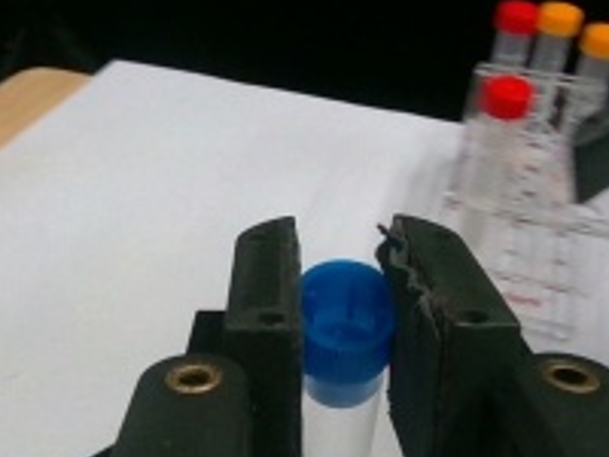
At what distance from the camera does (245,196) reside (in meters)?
0.440

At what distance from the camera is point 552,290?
0.342 meters

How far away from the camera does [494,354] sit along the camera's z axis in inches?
2.86

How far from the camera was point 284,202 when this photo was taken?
43.7 cm

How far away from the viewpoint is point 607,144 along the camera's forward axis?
19.5 cm

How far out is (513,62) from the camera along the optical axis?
382 mm

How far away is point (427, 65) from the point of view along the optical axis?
100.5 cm

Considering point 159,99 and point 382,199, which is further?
point 159,99

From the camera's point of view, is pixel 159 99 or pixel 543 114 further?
pixel 159 99

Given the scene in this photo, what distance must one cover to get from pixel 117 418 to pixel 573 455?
0.904ft

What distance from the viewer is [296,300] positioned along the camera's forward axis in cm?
8.1

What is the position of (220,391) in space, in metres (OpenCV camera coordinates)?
(-0.009, 0.017, 0.067)

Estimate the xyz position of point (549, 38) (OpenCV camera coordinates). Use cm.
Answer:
(14.0, -10.8, 38.6)

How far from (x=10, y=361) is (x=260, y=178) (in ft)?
0.669

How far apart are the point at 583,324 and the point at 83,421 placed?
0.859 ft

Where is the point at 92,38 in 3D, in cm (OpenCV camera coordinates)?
(-44.9, -40.2, 139.9)

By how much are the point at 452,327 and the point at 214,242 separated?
13.34 inches

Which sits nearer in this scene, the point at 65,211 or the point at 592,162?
the point at 592,162

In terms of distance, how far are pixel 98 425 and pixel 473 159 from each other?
214 millimetres

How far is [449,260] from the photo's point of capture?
0.088 meters

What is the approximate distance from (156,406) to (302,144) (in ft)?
1.434

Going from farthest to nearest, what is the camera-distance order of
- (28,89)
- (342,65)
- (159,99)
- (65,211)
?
1. (342,65)
2. (28,89)
3. (159,99)
4. (65,211)

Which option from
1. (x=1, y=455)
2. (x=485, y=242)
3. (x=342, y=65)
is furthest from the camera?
(x=342, y=65)
